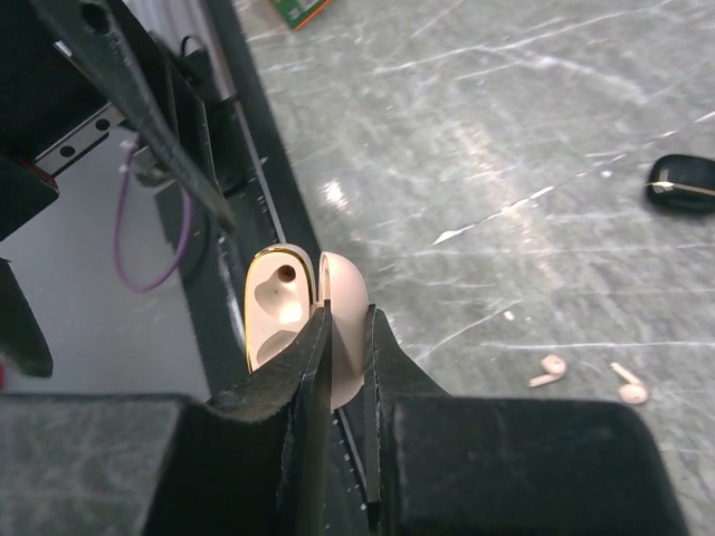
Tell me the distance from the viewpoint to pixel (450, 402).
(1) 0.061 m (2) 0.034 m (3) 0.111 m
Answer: 2
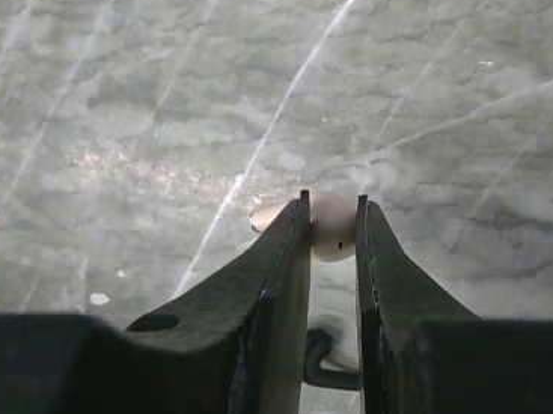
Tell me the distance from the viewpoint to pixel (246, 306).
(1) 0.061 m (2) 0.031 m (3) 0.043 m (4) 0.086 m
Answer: 4
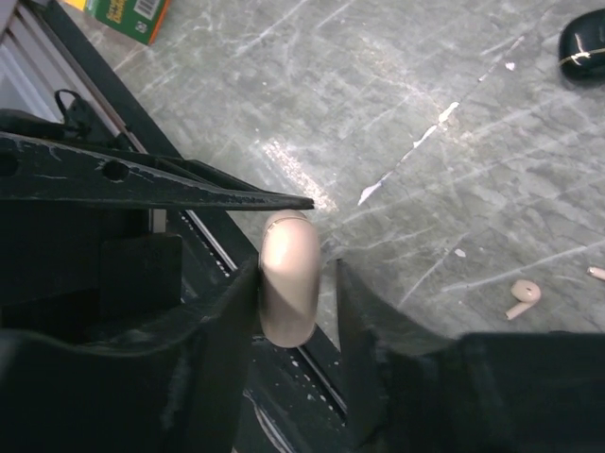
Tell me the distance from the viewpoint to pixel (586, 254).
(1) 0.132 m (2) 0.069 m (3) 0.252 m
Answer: 3
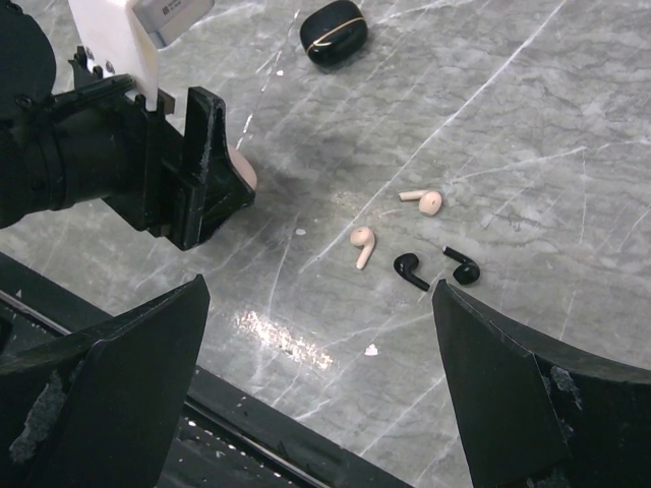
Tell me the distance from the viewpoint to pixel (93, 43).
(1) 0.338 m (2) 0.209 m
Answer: 2
